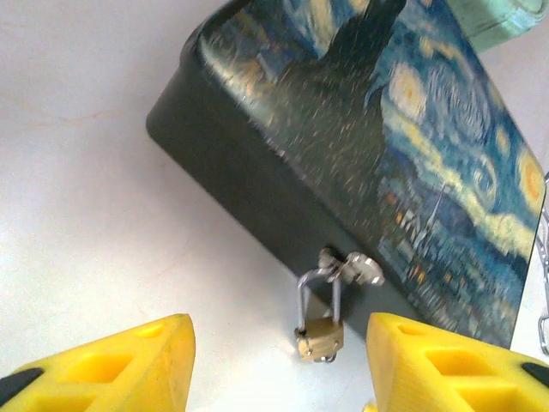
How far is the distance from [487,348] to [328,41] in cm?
13.3

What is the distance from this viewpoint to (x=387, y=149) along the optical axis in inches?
6.46

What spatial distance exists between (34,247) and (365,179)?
0.155 m

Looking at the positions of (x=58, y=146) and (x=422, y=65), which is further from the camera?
(x=422, y=65)

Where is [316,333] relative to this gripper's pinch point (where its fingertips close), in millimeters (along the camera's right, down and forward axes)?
(24, 44, 114)

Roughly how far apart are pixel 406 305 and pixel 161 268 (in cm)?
12.8

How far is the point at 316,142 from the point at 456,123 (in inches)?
4.46

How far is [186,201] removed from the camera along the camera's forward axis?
194 millimetres

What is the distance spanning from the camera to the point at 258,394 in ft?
0.670

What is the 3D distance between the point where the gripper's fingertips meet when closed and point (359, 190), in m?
0.079

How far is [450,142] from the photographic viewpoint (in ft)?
0.641

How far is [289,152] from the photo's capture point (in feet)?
0.432

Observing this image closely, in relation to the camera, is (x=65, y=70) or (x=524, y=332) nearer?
(x=65, y=70)

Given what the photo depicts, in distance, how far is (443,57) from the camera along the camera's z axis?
0.202 metres

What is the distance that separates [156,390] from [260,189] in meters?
0.104

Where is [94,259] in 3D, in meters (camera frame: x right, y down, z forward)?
(-0.089, 0.027, 0.166)

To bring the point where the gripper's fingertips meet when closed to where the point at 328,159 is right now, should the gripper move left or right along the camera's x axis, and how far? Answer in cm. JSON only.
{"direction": "right", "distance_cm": 2.1}

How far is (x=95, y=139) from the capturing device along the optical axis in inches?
6.79

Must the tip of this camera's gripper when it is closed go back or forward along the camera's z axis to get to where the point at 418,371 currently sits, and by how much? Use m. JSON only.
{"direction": "back", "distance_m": 0.032}

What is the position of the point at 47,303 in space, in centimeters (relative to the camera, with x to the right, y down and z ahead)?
(-10.5, 4.5, 15.4)

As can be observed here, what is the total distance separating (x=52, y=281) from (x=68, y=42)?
0.120 meters

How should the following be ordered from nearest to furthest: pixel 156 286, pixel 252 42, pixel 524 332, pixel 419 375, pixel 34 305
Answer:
pixel 419 375 < pixel 252 42 < pixel 34 305 < pixel 156 286 < pixel 524 332

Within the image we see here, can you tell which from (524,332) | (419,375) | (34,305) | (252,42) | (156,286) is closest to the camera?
(419,375)

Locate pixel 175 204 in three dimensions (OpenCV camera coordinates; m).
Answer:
(-0.056, 0.000, 0.191)

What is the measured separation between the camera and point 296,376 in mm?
220

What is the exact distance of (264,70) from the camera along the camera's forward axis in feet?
0.427

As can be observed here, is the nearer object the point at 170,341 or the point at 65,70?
the point at 170,341
